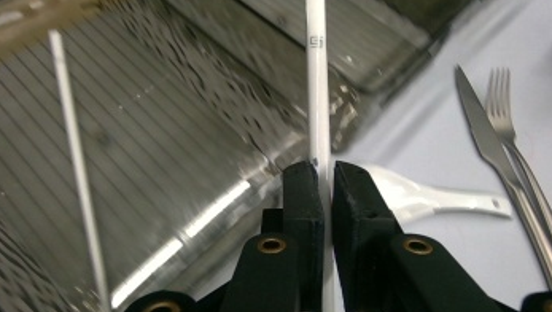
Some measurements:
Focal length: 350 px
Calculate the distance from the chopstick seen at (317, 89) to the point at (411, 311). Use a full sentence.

A straight line from the chopstick seen at (317, 89) to the point at (411, 311) would be 3.1 inches long.

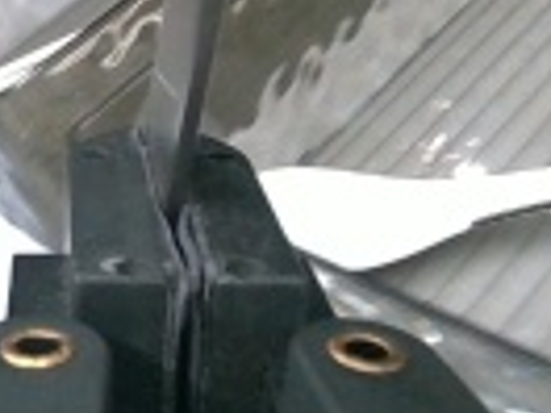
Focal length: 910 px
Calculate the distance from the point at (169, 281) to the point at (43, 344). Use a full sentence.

A straight line from the point at (169, 281) to the point at (43, 344) would be 0.5 inches long.

